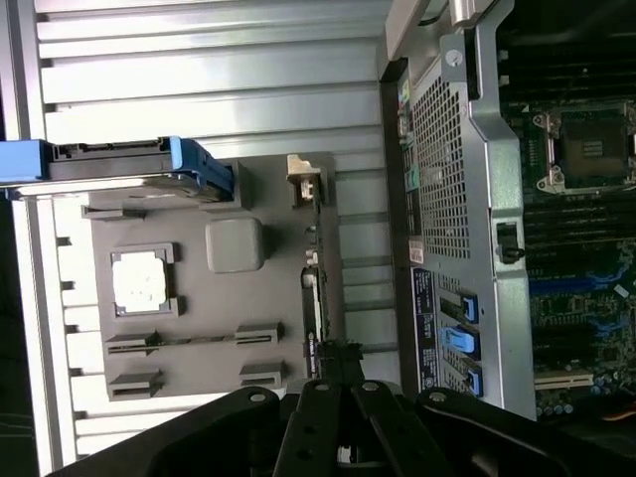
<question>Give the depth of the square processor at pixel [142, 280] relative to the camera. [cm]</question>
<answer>33.0</answer>
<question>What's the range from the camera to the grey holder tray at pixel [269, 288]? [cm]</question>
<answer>34.9</answer>
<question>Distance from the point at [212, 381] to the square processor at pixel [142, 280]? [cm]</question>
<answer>10.7</answer>
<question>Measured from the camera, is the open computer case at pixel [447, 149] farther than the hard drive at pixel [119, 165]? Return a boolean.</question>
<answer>true</answer>
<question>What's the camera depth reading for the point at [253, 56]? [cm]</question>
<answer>35.0</answer>
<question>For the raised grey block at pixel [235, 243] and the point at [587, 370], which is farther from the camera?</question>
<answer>point at [587, 370]</answer>
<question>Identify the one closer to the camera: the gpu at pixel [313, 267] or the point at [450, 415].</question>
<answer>point at [450, 415]</answer>
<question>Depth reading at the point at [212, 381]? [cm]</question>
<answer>34.7</answer>
